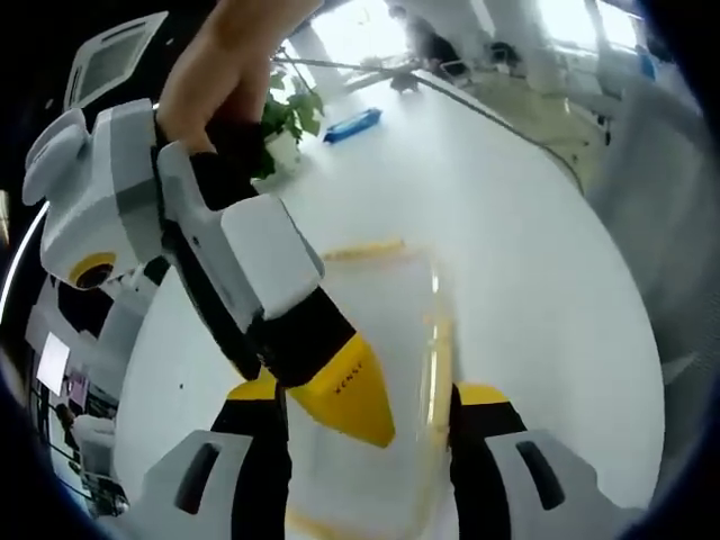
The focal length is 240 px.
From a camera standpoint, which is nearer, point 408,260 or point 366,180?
point 408,260

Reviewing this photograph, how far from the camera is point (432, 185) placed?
0.30m

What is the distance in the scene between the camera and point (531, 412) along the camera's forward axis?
110mm

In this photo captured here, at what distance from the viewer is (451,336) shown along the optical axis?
0.564 ft

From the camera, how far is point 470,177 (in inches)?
10.86

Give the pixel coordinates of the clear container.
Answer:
(387, 368)

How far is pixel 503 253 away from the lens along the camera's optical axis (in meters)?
0.19

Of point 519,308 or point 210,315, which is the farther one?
point 519,308

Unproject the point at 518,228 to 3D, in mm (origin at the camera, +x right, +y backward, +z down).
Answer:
(150, -201, -41)

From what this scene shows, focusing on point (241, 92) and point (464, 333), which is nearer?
point (241, 92)

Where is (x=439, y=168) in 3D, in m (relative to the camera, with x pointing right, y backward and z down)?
(0.105, -0.316, -0.149)

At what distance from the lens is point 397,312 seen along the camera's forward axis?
0.21 meters

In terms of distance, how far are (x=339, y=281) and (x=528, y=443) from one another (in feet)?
0.76

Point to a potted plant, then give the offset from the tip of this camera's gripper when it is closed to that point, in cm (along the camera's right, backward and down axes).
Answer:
(280, 119), offset (-21.4, -35.8, -42.7)

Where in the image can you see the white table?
(529, 246)

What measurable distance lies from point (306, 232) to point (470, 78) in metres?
4.01

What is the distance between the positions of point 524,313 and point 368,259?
0.17 meters

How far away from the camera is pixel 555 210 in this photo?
0.19 metres

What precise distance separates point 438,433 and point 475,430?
8.8 centimetres

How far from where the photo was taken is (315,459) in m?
0.15

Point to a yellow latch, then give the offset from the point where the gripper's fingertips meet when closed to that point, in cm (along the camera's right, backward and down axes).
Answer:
(437,360), offset (5.5, -4.1, 1.7)
